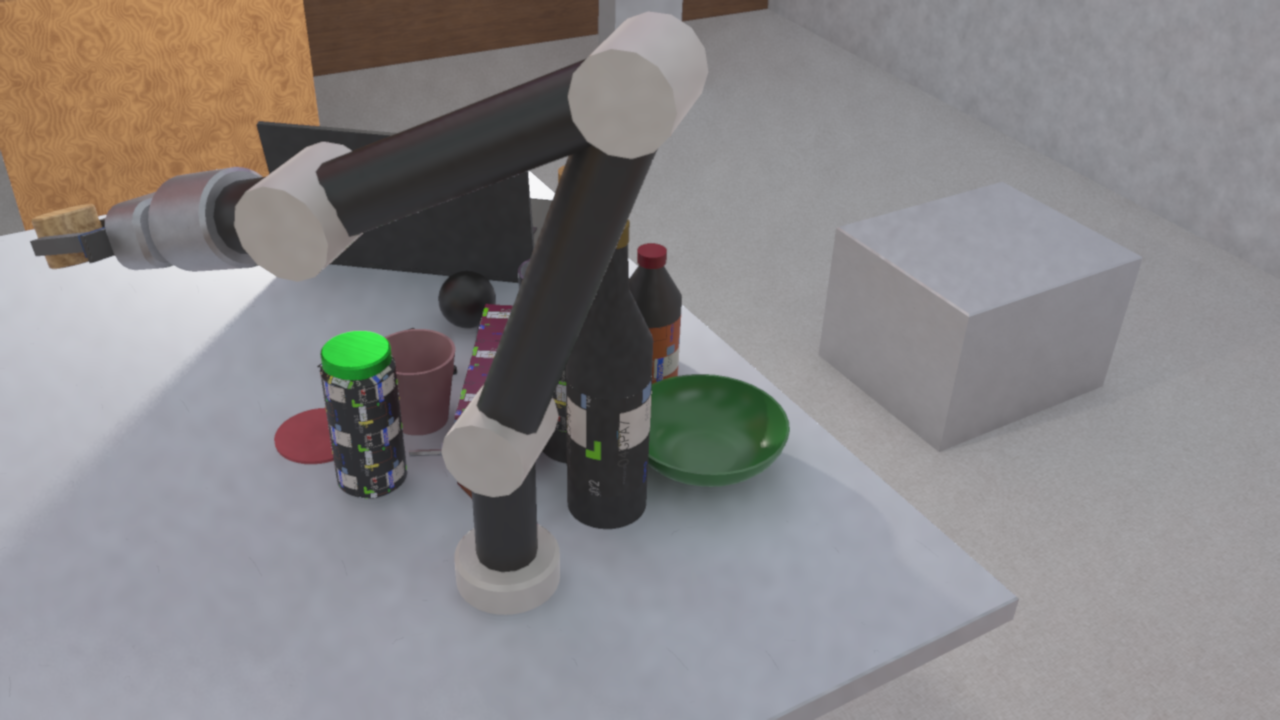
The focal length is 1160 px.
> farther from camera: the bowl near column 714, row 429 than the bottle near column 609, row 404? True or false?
true
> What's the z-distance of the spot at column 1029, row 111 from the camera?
4.00 m
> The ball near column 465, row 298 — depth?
1.31 m
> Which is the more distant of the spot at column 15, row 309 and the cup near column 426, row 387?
the spot at column 15, row 309
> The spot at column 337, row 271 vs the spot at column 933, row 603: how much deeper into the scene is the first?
0.44 m
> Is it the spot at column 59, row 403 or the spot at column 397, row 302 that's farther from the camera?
the spot at column 397, row 302
